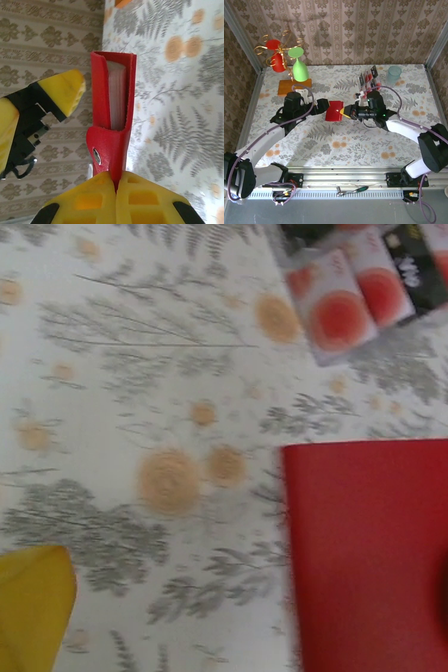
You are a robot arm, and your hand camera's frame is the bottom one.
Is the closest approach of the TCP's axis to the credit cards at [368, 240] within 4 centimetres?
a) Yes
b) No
b

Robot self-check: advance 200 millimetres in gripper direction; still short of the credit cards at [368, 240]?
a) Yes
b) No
a

